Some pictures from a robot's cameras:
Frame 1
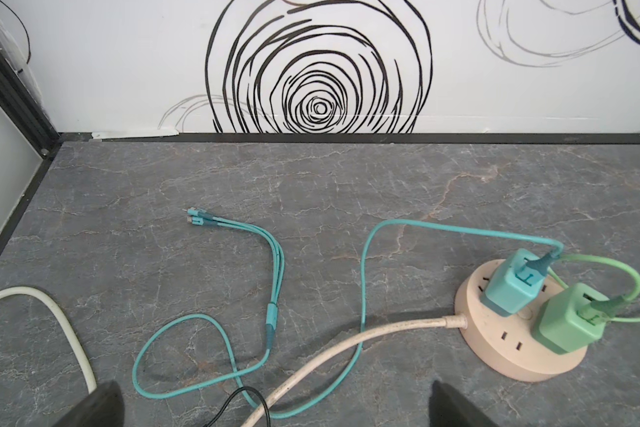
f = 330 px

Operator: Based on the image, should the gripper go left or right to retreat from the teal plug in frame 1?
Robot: left
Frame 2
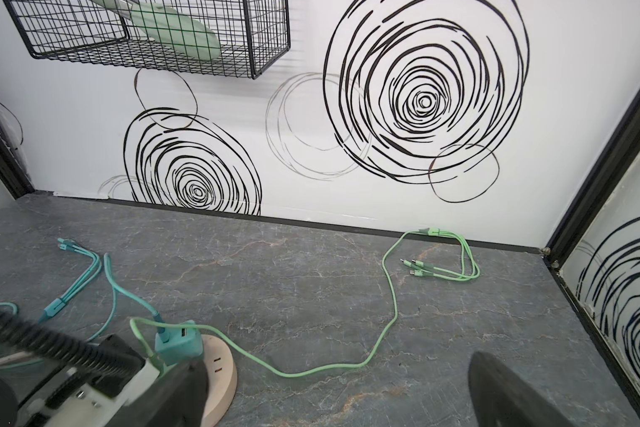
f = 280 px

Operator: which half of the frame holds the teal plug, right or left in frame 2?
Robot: left
